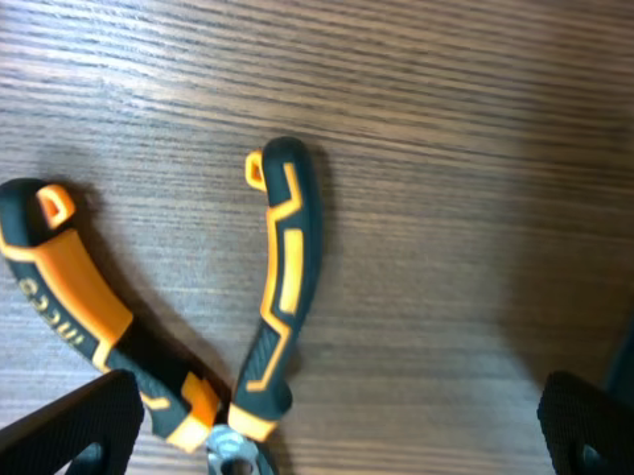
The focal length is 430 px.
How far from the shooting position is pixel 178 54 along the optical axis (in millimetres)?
124

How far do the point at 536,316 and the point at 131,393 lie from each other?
0.138 m

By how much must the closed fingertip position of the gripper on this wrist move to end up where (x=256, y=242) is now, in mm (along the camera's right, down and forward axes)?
(-25, -33, 49)

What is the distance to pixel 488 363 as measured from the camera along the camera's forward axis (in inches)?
6.45

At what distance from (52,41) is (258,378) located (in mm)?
115

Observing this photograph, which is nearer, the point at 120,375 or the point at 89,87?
the point at 120,375

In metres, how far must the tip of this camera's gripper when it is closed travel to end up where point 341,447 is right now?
0.098

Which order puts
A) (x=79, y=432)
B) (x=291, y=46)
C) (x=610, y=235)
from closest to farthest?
(x=79, y=432)
(x=291, y=46)
(x=610, y=235)

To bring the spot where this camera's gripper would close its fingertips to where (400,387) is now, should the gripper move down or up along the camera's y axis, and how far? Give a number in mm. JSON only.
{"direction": "down", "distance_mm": 25}

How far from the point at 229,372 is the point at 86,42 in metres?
0.116

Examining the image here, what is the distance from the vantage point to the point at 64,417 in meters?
0.073

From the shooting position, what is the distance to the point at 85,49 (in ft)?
0.405

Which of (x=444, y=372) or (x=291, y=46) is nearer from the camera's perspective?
(x=291, y=46)

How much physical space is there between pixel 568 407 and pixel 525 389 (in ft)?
0.324

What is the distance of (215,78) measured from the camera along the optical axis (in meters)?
0.127

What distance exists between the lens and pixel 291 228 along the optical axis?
120 mm

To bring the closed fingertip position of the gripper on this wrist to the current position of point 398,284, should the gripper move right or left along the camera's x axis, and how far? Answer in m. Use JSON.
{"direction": "right", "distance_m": 0.024}

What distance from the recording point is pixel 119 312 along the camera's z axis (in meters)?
0.140

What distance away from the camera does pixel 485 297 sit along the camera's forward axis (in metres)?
0.154

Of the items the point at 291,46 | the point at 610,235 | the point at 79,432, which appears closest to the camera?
the point at 79,432

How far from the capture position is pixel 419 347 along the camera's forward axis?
160 mm

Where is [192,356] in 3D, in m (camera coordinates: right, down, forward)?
(-0.045, 0.044, 0.159)

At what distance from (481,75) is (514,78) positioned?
0.035 ft

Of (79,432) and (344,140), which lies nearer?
(79,432)

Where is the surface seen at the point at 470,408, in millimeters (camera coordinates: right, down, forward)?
(63, 70, 171)

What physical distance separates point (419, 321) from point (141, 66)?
123mm

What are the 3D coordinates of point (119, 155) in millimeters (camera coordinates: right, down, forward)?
(-60, -25, 134)
